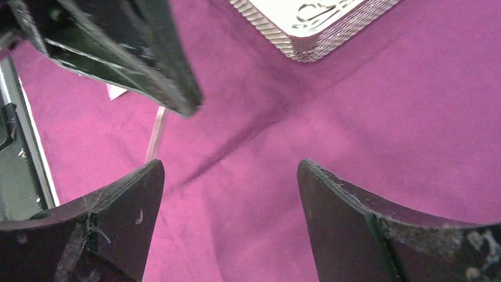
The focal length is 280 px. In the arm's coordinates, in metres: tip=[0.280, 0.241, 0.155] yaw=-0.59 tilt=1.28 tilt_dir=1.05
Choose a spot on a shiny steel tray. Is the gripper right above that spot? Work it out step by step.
Shiny steel tray: at (309, 9)
Spot straight below the gripper: (263, 203)
Offset right in the picture ≈ 0.069 m
Offset up in the picture ≈ 0.231 m
Picture right, in the arm's axes = (cos(yaw), sin(yaw)) = (cos(-0.59), sin(-0.59)) = (0.831, -0.556)
Picture up, in the arm's axes = (-sin(yaw), cos(yaw)) = (0.556, 0.831)
Move = offset right × picture right + offset up × picture up = 0.069 × (0.831, -0.556) + 0.231 × (0.556, 0.831) = (0.186, 0.154) m
Target = tip + move = (0.280, 0.241) + (0.186, 0.154) = (0.466, 0.395) m
Length of the move = √(0.186² + 0.154²) = 0.241 m
Lined up (within 0.02 m)? 0.241 ≥ 0.02, so no
